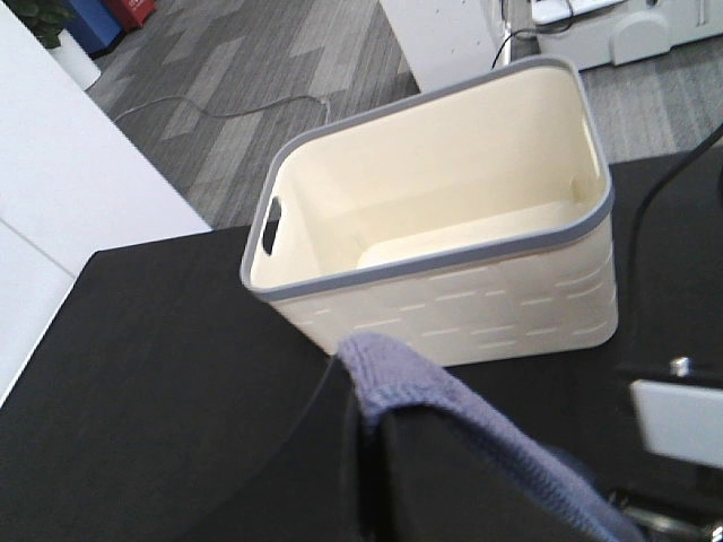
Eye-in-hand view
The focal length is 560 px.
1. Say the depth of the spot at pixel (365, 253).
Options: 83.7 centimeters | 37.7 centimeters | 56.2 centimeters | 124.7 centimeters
83.7 centimeters
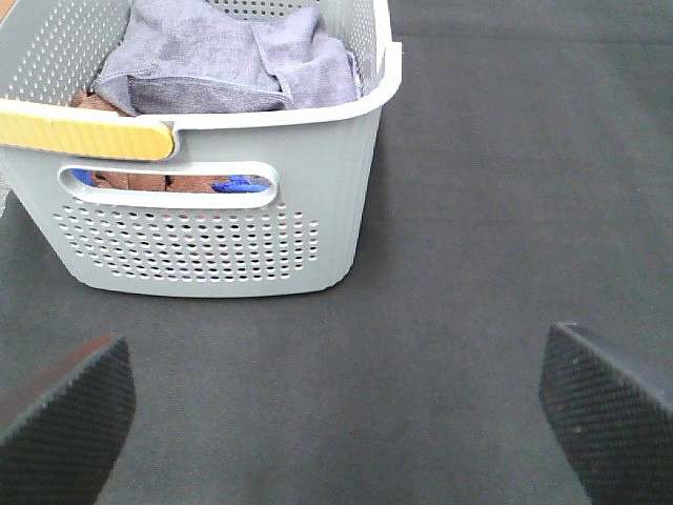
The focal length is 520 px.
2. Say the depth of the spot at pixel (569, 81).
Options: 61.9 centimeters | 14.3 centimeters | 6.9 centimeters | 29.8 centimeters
61.9 centimeters
